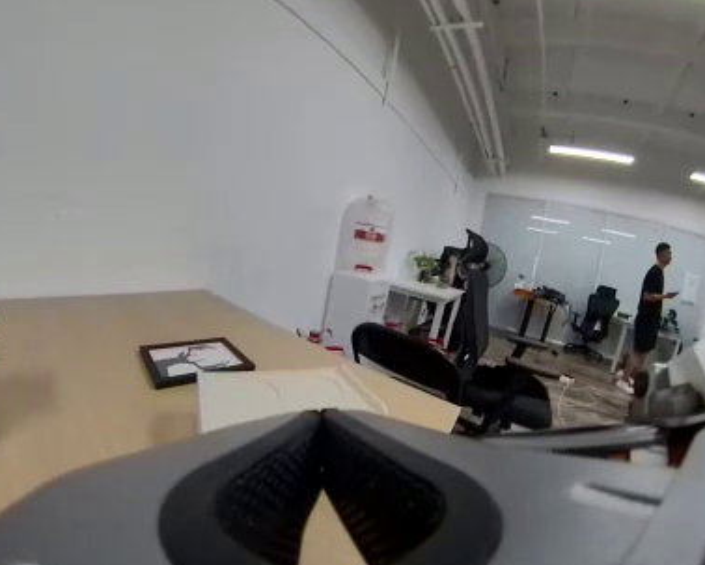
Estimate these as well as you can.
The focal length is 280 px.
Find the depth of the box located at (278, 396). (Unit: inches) 14.2 inches
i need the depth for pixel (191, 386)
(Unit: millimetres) 423 millimetres
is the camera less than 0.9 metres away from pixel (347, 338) nope
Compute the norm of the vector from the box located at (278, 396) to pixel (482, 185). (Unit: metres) 5.030 metres
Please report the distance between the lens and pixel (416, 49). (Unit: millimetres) 2129 millimetres
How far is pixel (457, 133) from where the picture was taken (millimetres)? 3440 millimetres
